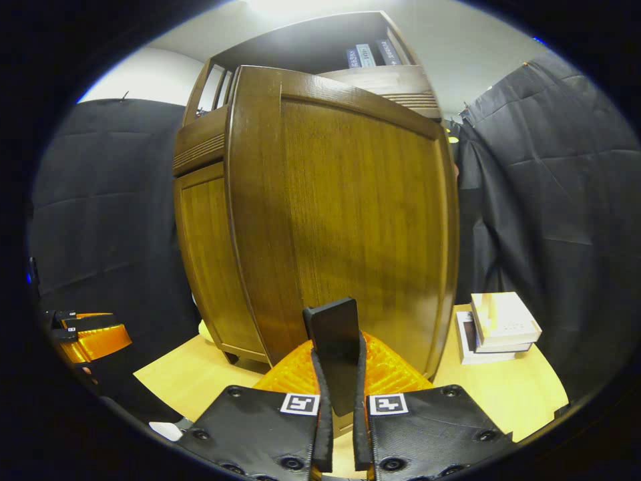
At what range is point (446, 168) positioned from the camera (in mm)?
213

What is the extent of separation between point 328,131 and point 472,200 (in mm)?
1135

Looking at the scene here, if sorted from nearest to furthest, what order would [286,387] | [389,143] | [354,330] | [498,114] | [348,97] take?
[286,387], [354,330], [348,97], [389,143], [498,114]

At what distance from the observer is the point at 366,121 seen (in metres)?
0.156

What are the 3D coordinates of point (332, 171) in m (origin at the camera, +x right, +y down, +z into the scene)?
(0.008, -0.058, 0.151)

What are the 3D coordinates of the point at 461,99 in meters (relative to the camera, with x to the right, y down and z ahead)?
(0.945, -1.153, 0.932)

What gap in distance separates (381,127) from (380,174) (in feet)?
0.174

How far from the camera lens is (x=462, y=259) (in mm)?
904

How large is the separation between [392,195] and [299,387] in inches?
7.09

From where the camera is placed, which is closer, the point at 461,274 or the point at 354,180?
the point at 354,180

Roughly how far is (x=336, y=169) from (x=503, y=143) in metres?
1.119

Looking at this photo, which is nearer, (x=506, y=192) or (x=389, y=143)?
(x=389, y=143)

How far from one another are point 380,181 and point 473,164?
1217mm

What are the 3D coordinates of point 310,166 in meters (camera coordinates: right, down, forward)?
(-0.008, -0.058, 0.141)

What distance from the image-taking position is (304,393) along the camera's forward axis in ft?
0.230

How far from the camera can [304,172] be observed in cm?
14.0

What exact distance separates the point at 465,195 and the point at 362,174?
1.085m

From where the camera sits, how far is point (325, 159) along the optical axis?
5.74 inches

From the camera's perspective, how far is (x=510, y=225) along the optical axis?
0.715m

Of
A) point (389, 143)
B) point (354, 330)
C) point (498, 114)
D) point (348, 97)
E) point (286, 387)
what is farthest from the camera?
point (498, 114)

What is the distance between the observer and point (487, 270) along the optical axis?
2.824ft

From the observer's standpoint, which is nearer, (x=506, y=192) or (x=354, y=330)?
(x=354, y=330)

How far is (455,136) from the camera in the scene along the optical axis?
1000 millimetres
